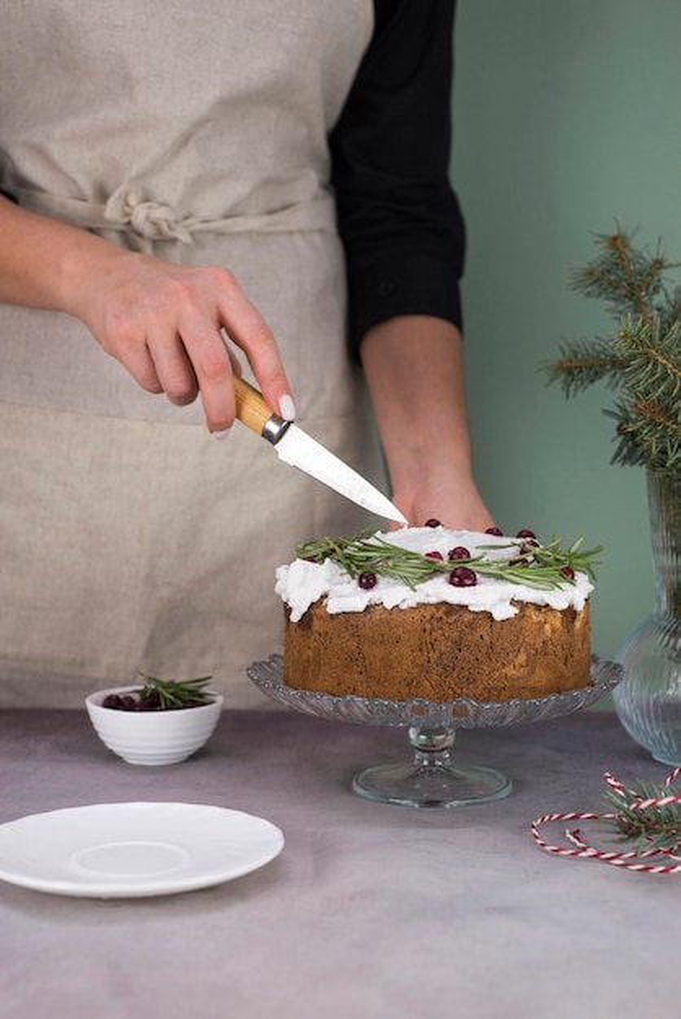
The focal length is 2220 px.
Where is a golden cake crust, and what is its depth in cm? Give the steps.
Position in the image: (437, 653)
Edges: (284, 653), (587, 653)
Apparent size = 587 - 284 = 303 px
Physical size: about 20.2 cm
Depth = focal length * physical size / apparent size = 2220 * 20.2 / 303 = 148.0 cm
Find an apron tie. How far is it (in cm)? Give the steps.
Position in the image: (170, 220)
Edges: (20, 204), (333, 223)
Apparent size = sqrt((333 - 20)^2 + (223 - 204)^2) = 314 px
Physical size: about 25.7 cm
Depth = focal length * physical size / apparent size = 2220 * 25.7 / 314 = 181.7 cm
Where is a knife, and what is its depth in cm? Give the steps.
Position in the image: (308, 453)
Edges: (235, 394), (406, 523)
Apparent size = sqrt((406 - 235)^2 + (523 - 394)^2) = 214 px
Physical size: about 14.5 cm
Depth = focal length * physical size / apparent size = 2220 * 14.5 / 214 = 150.4 cm
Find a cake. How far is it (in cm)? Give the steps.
Position in the image: (439, 617)
Edges: (285, 614), (588, 617)
Apparent size = sqrt((588 - 285)^2 + (617 - 614)^2) = 303 px
Physical size: about 20.3 cm
Depth = focal length * physical size / apparent size = 2220 * 20.3 / 303 = 148.7 cm
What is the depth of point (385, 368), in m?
1.896
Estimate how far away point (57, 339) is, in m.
1.814
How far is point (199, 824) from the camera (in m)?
1.353
